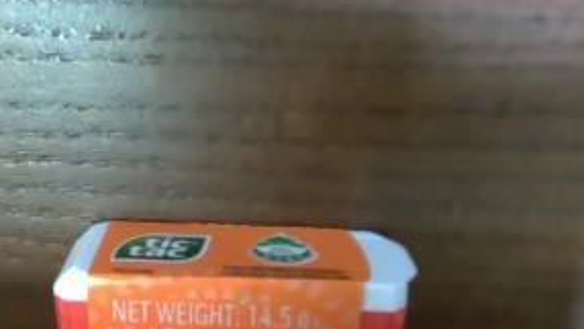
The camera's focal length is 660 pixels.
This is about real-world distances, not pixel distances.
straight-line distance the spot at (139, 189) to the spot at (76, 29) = 0.8 inches
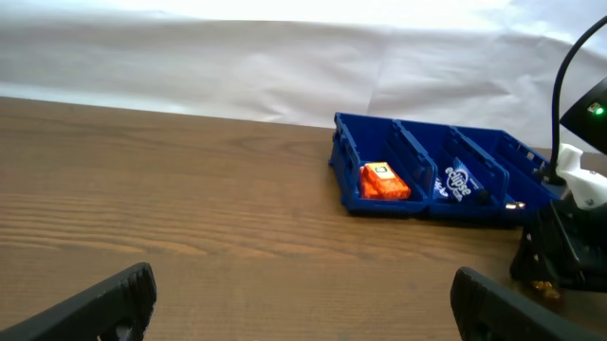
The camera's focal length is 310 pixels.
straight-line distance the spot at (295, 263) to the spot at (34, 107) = 21.8 inches
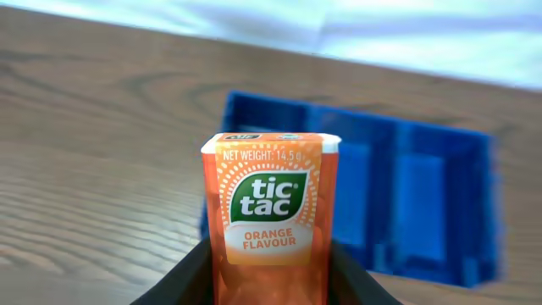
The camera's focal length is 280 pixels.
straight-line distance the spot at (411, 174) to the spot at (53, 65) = 21.2 inches
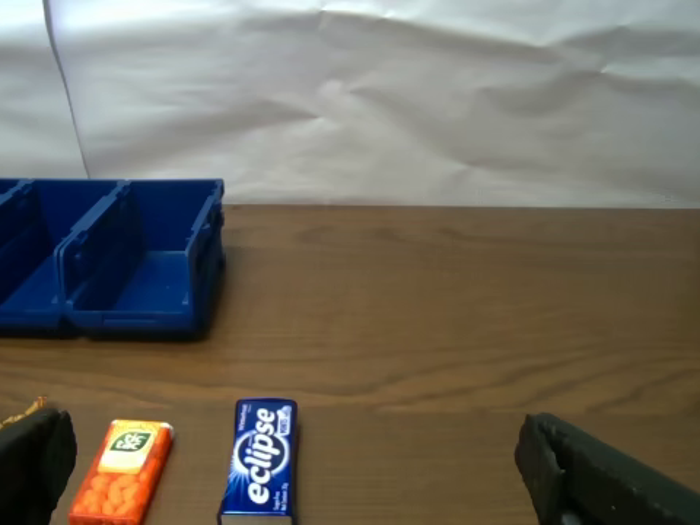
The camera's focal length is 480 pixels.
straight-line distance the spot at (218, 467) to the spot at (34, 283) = 10.9 inches
